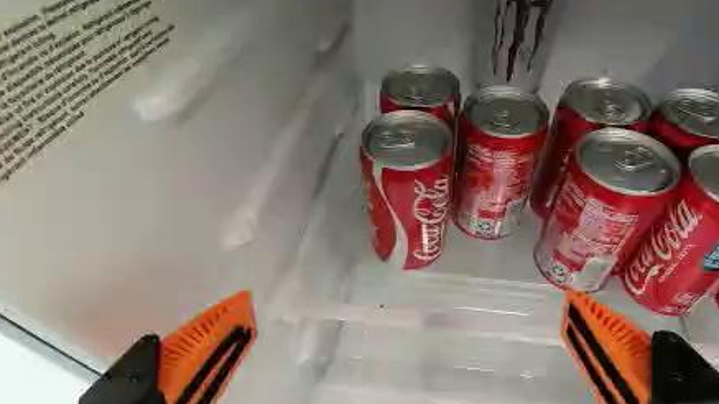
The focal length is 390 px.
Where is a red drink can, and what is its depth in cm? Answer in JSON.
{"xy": [408, 145], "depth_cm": 22.6}
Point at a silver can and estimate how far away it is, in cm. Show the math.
Position in the image: (522, 0)
Edges: (479, 6), (557, 18)
Size in pixels = sqrt((557 - 479)^2 + (18 - 6)^2) = 79 px
Physical size: about 6.3 cm
Distance from the camera = focal length * physical size / size in pixels = 390 * 6.3 / 79 = 31.1 cm
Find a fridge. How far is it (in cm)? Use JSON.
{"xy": [119, 99], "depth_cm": 13.6}
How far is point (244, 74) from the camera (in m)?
0.21
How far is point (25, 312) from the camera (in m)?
0.12
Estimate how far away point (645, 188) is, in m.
0.20
